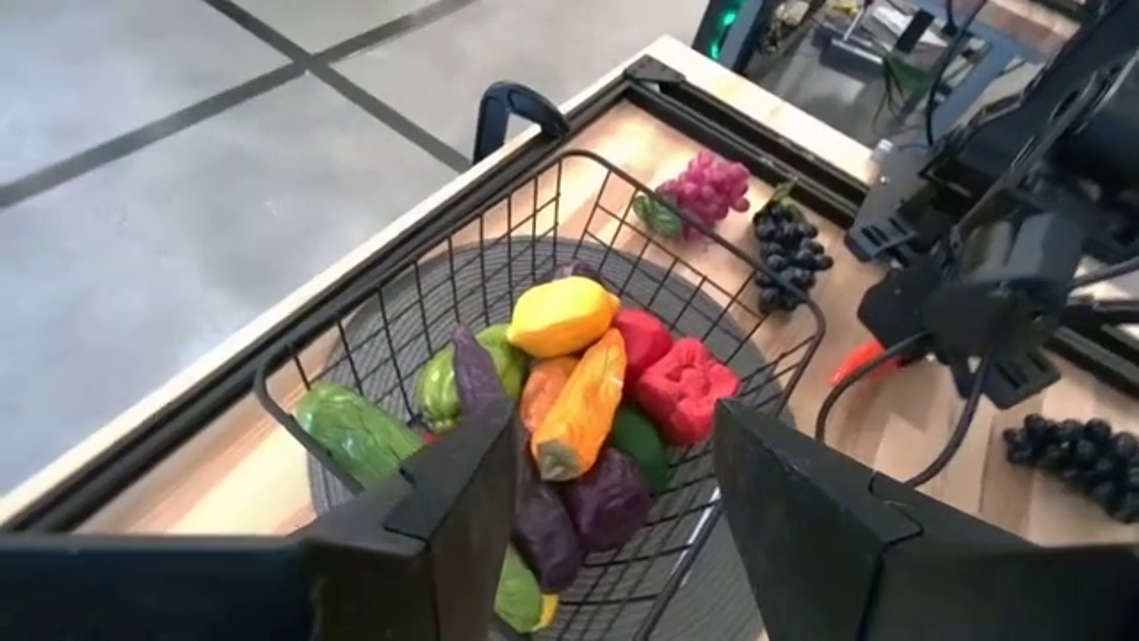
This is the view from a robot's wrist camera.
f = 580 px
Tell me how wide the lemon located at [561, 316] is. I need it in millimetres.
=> 61
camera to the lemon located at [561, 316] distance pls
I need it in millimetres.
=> 383
